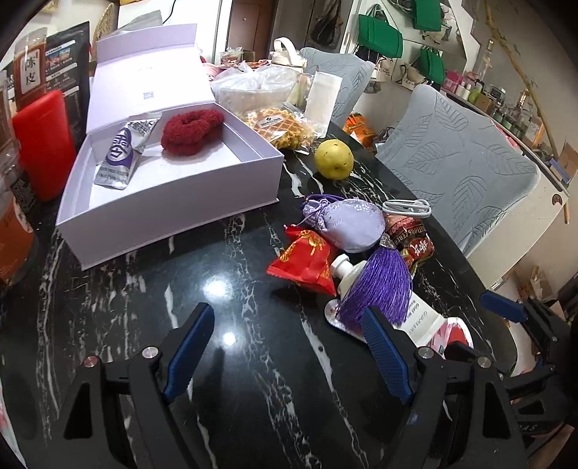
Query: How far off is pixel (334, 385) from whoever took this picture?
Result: 5.2 inches
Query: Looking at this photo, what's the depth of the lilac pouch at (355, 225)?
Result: 7.4 inches
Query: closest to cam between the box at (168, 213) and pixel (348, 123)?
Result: the box at (168, 213)
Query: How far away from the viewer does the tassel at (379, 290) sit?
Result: 6.1 inches
